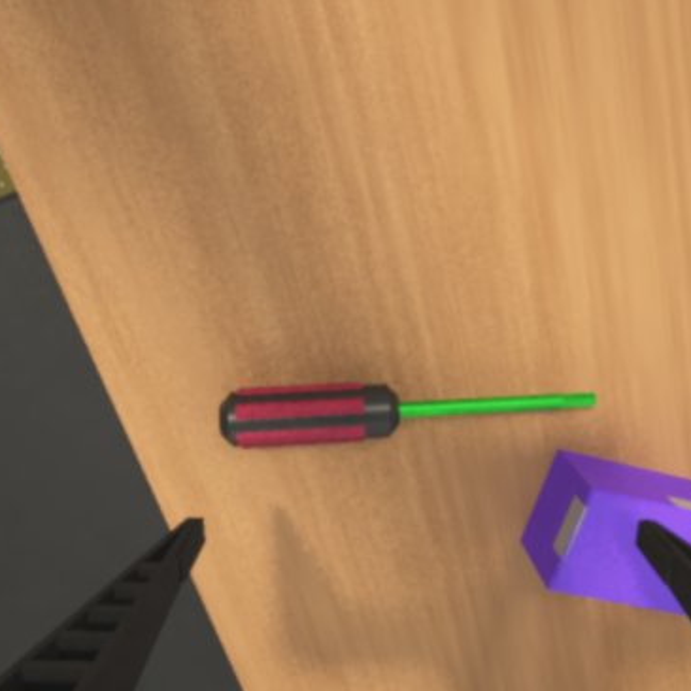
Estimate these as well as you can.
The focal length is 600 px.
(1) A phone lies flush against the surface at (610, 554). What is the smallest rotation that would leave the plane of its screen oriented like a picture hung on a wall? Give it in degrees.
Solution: 90 degrees
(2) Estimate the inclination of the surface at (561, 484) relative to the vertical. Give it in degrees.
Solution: 0 degrees
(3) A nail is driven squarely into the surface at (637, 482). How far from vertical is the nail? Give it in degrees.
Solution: 90 degrees
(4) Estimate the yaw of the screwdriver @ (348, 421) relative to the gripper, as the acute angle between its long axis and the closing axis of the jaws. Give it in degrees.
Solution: 1 degree
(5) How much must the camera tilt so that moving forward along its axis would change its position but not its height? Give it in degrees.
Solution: 73 degrees
